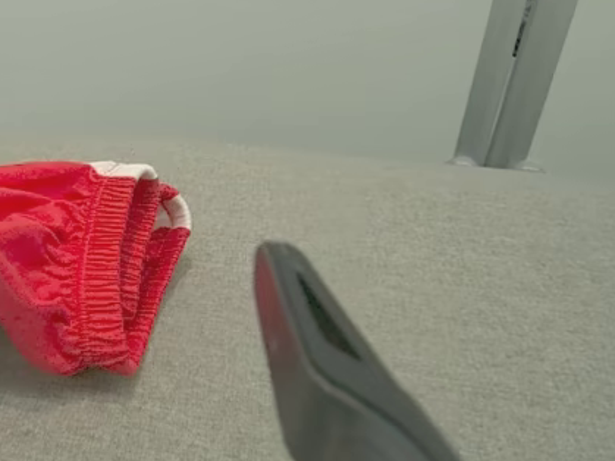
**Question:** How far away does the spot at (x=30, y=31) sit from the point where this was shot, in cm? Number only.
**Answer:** 74.3

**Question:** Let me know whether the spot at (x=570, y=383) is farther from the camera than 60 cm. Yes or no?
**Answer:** No

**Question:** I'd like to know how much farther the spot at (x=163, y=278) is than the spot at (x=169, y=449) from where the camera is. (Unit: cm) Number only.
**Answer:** 6.8

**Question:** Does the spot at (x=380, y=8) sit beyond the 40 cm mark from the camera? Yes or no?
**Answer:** Yes

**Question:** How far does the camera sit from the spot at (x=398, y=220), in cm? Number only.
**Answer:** 42.0

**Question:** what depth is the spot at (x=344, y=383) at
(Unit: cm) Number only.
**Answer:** 8.3

